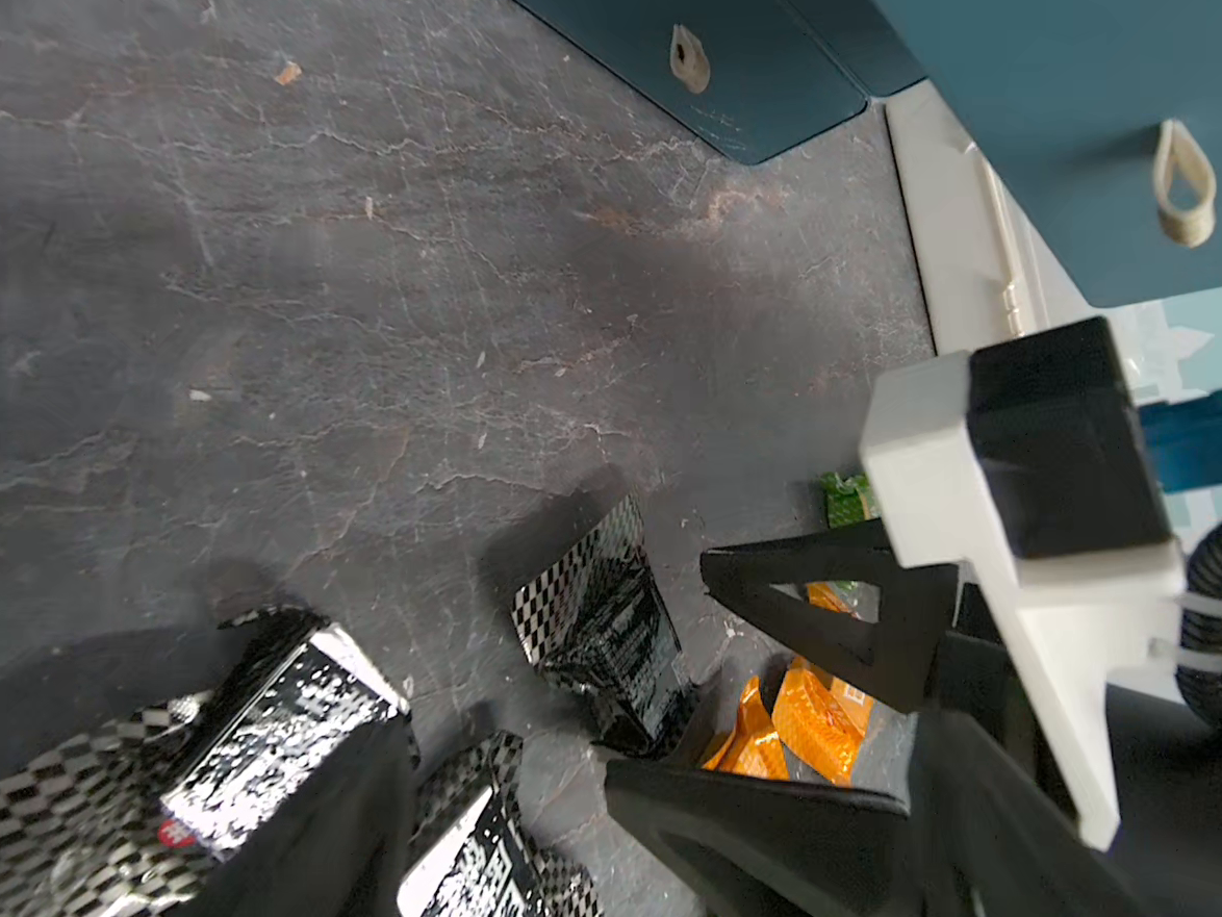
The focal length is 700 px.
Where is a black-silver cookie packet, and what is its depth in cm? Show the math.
Position in the image: (594, 629)
Endpoints: (530, 662), (670, 617)
Span in pixels = √((670 - 530)² + (662 - 617)²) = 147 px
Physical span ≈ 4.9 cm
Depth = focal length × physical span / span in pixels = 700 × 4.9 / 147 = 23.3 cm
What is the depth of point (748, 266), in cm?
36.2
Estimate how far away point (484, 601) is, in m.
0.207
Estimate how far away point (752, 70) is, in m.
0.302
